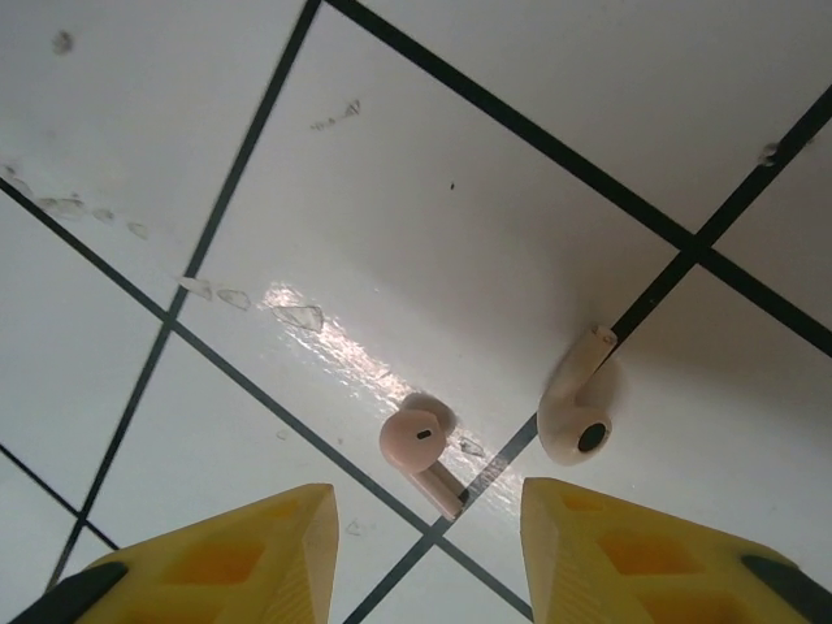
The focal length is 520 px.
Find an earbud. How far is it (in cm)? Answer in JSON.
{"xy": [573, 432], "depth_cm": 10.7}
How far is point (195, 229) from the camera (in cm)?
14.2
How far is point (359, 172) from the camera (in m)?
0.12
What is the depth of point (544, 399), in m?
0.12
